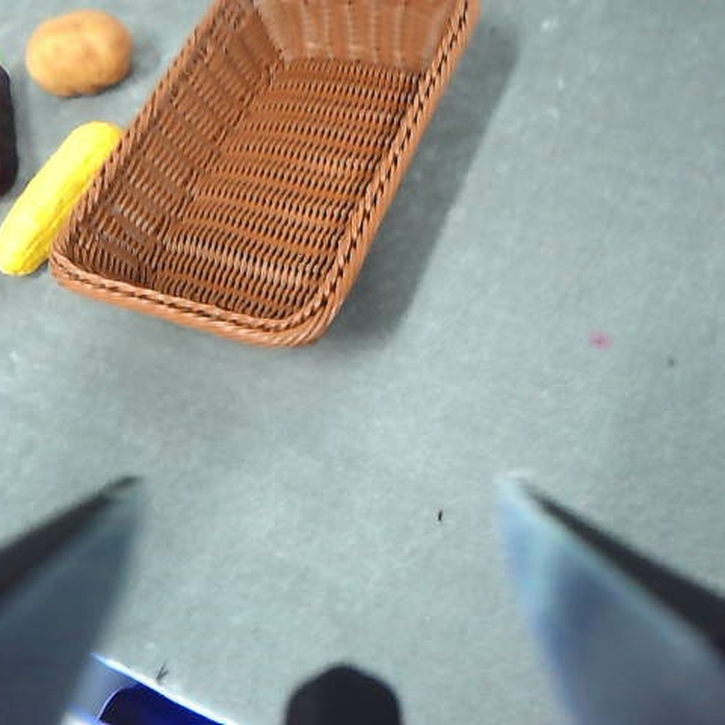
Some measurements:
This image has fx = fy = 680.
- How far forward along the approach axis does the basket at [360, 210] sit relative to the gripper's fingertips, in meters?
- approximately 0.262 meters
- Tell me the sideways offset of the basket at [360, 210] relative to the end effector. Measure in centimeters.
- right by 1.4 centimeters
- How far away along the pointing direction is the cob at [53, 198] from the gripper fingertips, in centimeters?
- approximately 36.8 centimeters
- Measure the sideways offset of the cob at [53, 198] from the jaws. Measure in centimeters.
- left by 19.4 centimeters
